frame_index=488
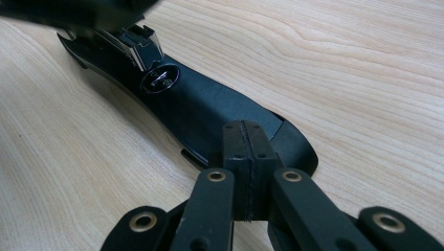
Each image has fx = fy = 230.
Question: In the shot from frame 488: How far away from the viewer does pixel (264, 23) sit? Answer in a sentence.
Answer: That's 0.198 m.

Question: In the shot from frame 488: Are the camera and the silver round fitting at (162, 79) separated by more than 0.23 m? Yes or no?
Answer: No

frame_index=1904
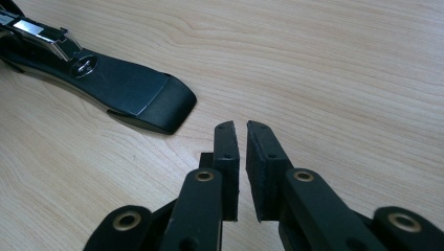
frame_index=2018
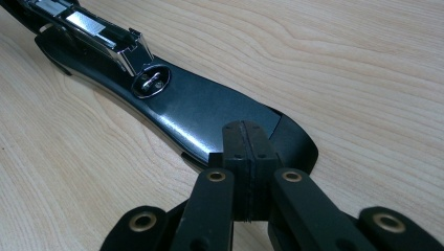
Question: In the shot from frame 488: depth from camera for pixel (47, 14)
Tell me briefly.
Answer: Roughly 0.063 m from the viewpoint.

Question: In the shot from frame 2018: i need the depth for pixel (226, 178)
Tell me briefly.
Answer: Somewhere near 0.066 m.

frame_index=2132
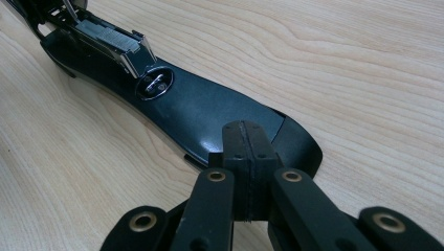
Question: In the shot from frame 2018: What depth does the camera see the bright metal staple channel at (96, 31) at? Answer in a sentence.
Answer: The depth is 0.134 m.

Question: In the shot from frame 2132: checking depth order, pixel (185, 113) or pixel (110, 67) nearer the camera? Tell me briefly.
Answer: Looks like pixel (185, 113).

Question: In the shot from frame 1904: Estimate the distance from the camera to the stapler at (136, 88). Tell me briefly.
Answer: Estimated at 0.178 m.

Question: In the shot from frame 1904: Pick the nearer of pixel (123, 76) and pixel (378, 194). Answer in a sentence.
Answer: Pixel (378, 194) is closest.

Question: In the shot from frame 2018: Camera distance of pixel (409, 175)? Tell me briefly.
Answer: Roughly 0.109 m from the viewpoint.

